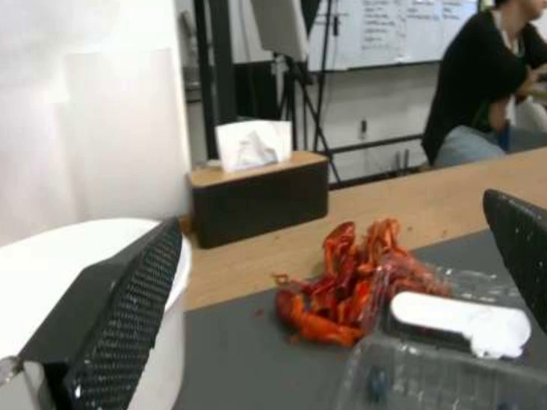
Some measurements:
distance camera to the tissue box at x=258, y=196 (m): 0.563
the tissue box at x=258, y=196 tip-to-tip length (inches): 8.9
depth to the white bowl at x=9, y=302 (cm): 34.7
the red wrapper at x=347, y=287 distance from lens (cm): 41.0
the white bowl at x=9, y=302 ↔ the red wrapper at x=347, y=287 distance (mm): 341
